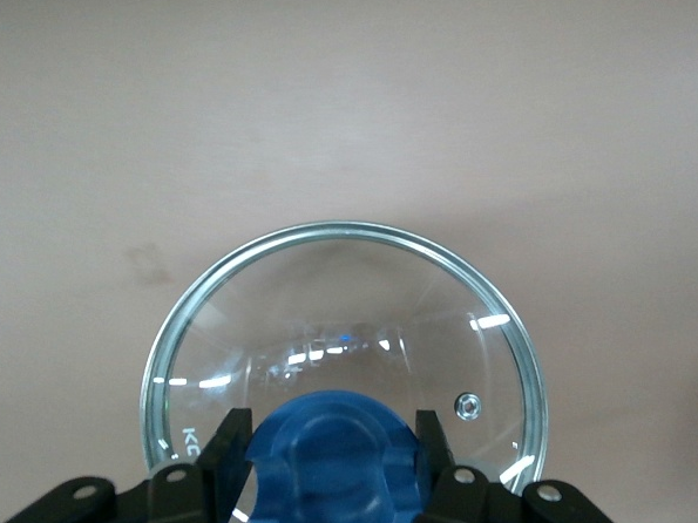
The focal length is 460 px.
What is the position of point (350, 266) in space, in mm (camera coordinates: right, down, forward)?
(1, 4, 318)

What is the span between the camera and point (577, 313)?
0.327 meters

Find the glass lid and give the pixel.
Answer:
(346, 291)

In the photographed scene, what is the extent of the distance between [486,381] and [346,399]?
19.4 centimetres

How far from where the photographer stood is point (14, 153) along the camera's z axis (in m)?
0.304

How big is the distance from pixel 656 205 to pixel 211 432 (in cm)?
33.6

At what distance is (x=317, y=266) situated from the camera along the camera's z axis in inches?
12.44

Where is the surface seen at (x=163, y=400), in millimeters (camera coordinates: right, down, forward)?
(-80, 60, 199)

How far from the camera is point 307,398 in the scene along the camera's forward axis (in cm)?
15.5

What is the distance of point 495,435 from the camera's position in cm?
31.4

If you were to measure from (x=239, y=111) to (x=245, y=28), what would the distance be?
53 millimetres

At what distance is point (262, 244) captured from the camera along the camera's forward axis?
0.635ft

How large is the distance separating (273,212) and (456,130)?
0.449 feet

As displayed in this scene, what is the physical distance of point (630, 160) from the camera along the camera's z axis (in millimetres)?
312

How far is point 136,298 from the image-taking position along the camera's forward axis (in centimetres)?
31.8
